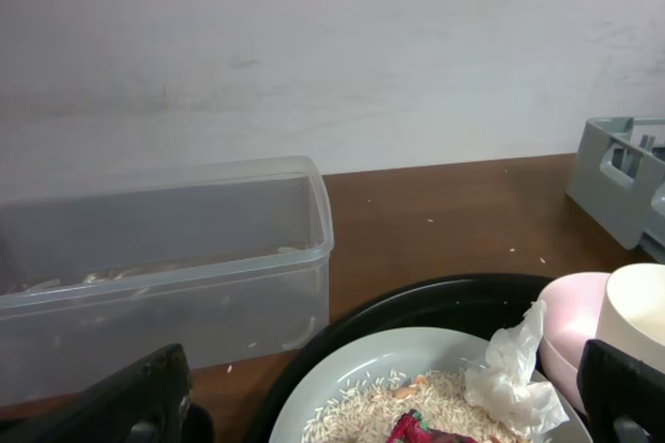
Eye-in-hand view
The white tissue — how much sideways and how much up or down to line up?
The move is 3.0 inches right and 4.9 inches down.
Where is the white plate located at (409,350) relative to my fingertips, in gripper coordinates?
Using the gripper's own axes, the move from the fingertips to the white plate located at (409,350) is 0.7 inches right, 5.8 inches down and 6.2 inches forward.
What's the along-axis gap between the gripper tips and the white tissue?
Estimated 3.6 inches.
